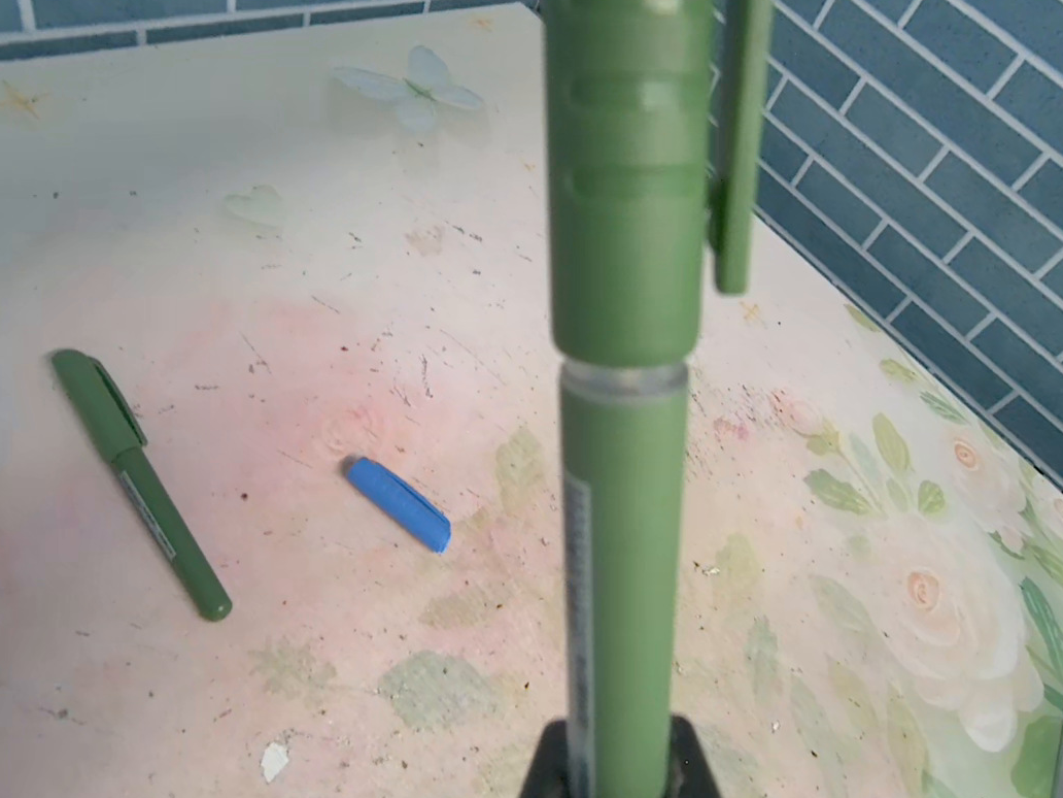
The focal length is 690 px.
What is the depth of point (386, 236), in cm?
44.7
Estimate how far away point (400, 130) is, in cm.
51.4
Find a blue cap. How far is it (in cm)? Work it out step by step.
Position in the image: (374, 480)
Edges: (353, 462), (448, 541)
Apparent size = sqrt((448 - 353)**2 + (541 - 462)**2) = 124 px
Physical size ~ 5.9 cm
Distance = focal length * physical size / apparent size = 690 * 5.9 / 124 = 32.8 cm
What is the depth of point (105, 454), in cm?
30.1
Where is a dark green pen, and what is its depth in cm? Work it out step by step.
Position in the image: (86, 381)
Edges: (65, 350), (226, 615)
Apparent size = sqrt((226 - 65)**2 + (615 - 350)**2) = 310 px
Physical size ~ 14.2 cm
Distance = focal length * physical size / apparent size = 690 * 14.2 / 310 = 31.6 cm
